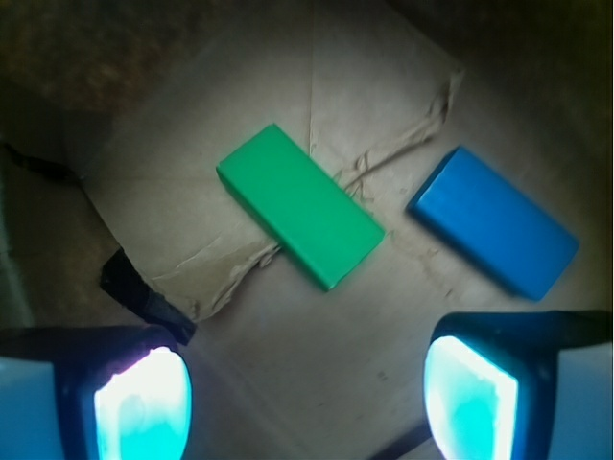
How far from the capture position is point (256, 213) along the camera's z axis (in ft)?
0.379

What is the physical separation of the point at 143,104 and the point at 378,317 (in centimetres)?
13.5

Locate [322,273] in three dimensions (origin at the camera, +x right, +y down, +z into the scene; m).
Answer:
(0.011, 0.013, 0.107)

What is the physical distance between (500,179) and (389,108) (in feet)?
0.169

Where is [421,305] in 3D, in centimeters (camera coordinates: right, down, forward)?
(5.4, 2.9, 13.0)

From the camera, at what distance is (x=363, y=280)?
0.131 meters

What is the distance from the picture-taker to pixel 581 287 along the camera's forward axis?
124 millimetres

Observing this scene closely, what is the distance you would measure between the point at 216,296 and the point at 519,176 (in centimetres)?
13.1

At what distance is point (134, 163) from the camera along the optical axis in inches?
5.19

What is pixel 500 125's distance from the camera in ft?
0.413

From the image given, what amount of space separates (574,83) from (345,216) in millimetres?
98

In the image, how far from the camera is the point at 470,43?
0.393ft

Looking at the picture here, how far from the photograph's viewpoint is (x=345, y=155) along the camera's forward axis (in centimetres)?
13.0

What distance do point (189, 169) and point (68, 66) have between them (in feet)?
0.192

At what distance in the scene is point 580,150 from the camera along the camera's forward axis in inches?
4.56

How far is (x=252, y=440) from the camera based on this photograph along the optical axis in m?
0.125

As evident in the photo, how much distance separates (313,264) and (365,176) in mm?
48

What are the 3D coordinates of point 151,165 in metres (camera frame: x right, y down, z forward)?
(-0.059, -0.029, 0.132)
